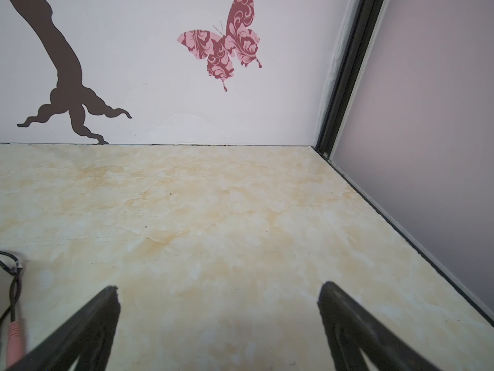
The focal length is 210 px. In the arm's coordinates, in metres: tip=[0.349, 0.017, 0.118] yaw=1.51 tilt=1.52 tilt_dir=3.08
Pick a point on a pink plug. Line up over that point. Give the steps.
Pink plug: at (14, 340)
Going straight down, the gripper lands: below the image
Gap right in the image ~ -0.156 m
Gap up in the image ~ 0.027 m
Image right, in the arm's axes = (cos(yaw), sin(yaw)) = (cos(1.51), sin(1.51)) = (0.061, 0.998)
Image up, in the arm's axes = (-sin(yaw), cos(yaw)) = (-0.998, 0.061)
Move = gap right * image right + gap up * image up = -0.156 * (0.061, 0.998) + 0.027 * (-0.998, 0.061) = (-0.036, -0.154) m
Target = tip + move = (0.349, 0.017) + (-0.036, -0.154) = (0.313, -0.137) m
Length of the move = sqrt((-0.036)**2 + (-0.154)**2) = 0.158 m
Lined up to begin with (within 0.02 m)? 0.158 >= 0.02, so no
